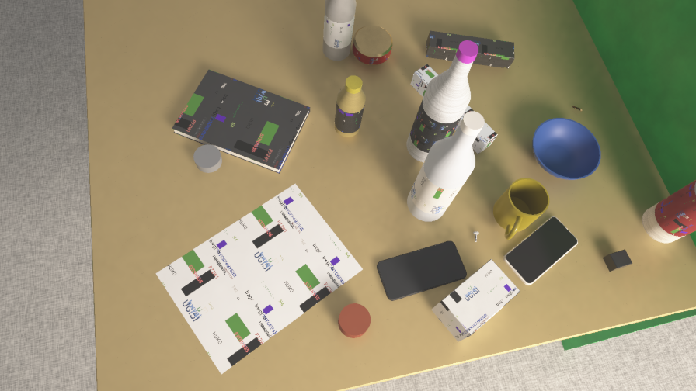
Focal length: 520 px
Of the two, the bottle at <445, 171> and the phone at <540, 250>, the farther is the phone.
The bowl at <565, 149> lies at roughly 107.4 cm from the camera.
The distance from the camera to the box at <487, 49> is 112.1 cm.
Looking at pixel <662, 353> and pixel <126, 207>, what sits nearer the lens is pixel <126, 207>.
